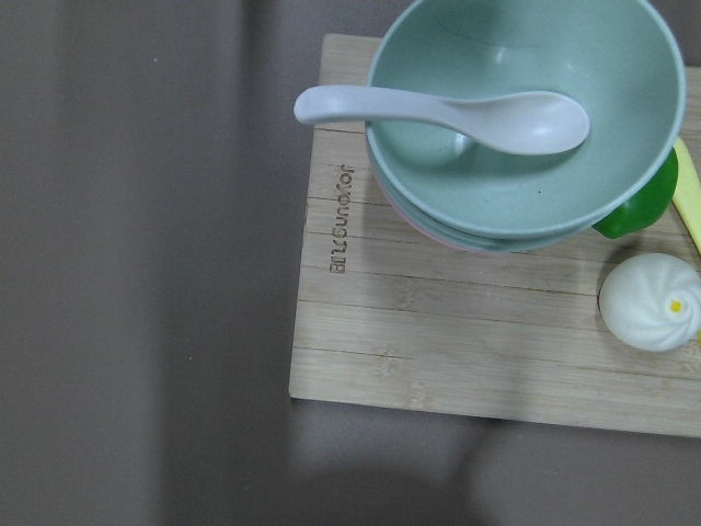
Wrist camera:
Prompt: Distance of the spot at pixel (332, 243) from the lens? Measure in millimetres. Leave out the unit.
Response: 329

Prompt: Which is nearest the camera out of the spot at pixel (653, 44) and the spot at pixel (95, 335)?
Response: spot at pixel (653, 44)

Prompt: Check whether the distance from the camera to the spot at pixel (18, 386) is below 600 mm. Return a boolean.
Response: True

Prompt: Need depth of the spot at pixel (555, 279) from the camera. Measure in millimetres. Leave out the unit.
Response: 328

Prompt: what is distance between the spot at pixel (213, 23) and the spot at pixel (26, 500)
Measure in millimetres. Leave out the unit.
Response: 349

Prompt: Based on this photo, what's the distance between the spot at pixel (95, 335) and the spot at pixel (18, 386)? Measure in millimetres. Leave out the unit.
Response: 65

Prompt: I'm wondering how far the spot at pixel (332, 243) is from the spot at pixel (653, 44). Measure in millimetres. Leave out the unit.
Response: 200

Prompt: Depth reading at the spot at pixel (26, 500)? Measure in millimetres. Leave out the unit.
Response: 345

